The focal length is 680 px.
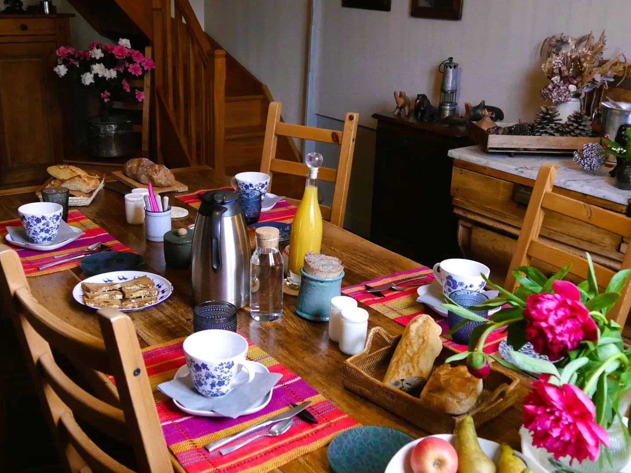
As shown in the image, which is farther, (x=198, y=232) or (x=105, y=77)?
(x=105, y=77)

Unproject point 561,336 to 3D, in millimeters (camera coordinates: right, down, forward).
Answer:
(269, 110, 743)

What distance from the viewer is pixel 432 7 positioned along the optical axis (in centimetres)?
338

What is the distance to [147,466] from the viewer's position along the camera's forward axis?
898 mm

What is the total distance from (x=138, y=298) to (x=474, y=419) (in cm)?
78

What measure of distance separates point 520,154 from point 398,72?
3.97 feet

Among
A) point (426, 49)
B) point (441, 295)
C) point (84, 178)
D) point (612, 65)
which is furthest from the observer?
point (426, 49)

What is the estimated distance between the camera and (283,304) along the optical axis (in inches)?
59.4

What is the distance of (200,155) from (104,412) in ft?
11.4

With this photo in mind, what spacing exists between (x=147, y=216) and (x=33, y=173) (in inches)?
121

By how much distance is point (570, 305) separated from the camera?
2.47 ft

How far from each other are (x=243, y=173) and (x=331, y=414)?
1.25 metres

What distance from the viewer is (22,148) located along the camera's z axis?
4469 millimetres

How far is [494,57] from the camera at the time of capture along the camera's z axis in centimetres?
315

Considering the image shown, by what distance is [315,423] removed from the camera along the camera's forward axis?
3.55 feet

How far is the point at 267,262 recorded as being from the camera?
56.2 inches

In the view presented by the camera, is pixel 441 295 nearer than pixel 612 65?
Yes

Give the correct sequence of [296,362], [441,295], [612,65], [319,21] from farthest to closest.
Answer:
[319,21]
[612,65]
[441,295]
[296,362]

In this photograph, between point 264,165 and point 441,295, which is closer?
point 441,295

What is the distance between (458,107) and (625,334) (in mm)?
1544

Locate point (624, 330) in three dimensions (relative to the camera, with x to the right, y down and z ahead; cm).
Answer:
(99, 30, 217)

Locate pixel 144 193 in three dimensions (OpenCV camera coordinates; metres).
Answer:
(-0.53, -0.13, 2.10)

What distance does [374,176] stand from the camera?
3.46 meters
